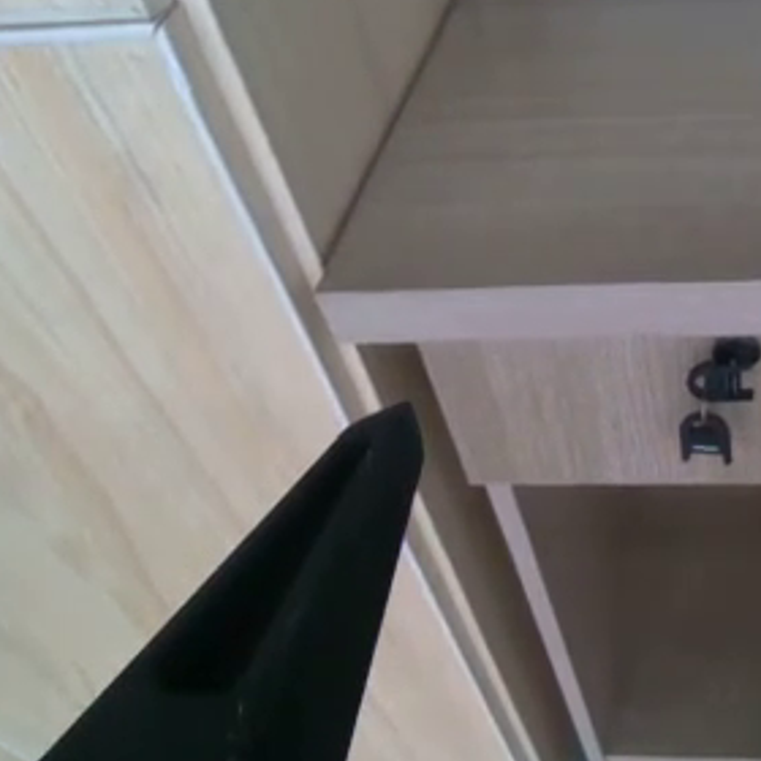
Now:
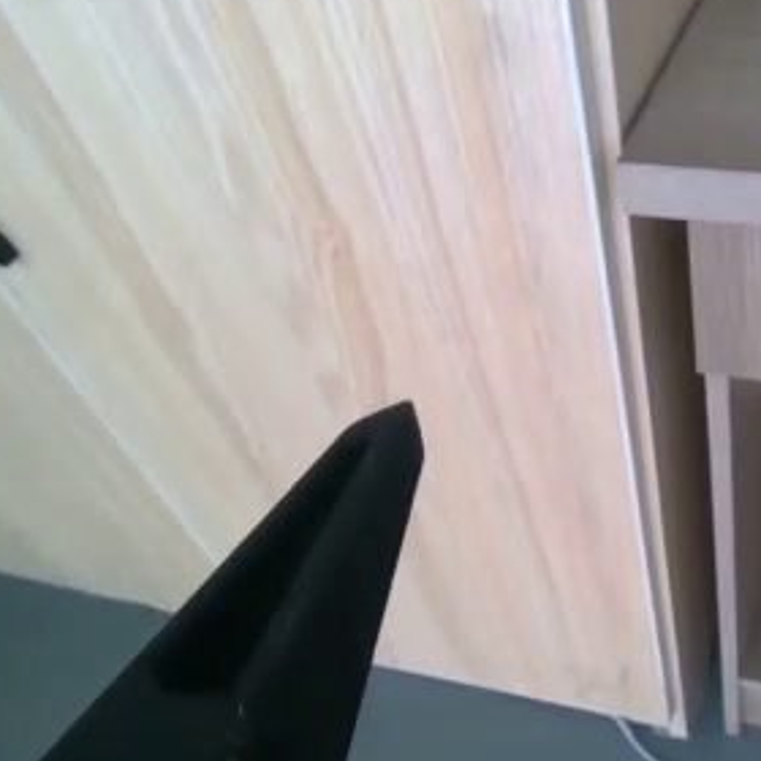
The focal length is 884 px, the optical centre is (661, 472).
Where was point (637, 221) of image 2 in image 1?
[364, 348]
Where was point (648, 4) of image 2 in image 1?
[330, 109]
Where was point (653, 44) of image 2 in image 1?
[357, 146]
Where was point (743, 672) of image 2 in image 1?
[607, 750]
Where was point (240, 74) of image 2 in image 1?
out of view
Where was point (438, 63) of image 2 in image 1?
[81, 209]
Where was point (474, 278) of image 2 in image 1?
[194, 425]
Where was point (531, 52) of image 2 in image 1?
[183, 189]
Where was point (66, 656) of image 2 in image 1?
out of view
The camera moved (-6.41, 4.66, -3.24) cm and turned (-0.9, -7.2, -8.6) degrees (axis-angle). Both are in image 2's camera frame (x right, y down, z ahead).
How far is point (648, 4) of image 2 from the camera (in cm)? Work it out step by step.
In image 1: (330, 109)
Lens distortion: too large to triangulate
Depth ≈ 42.6 cm
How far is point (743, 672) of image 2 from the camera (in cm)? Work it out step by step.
In image 1: (607, 750)
Lens distortion: small
With the camera's turn undone = (607, 750) rotated by (0.9, 7.2, 8.6) degrees = (678, 731)
Shift in x = 678 − 743 = -65 px
Pixels from centre = 678 − 661 = 17 px
Depth = (focal length × move right − pixels from centre × move ahead) ÷ shift = (884 × (-6.41) − 17 × (-3.24)) ÷ (-65) = (-5666.44 − (-55.08)) ÷ (-65) = -5611.36 ÷ (-65) = 86.3 cm
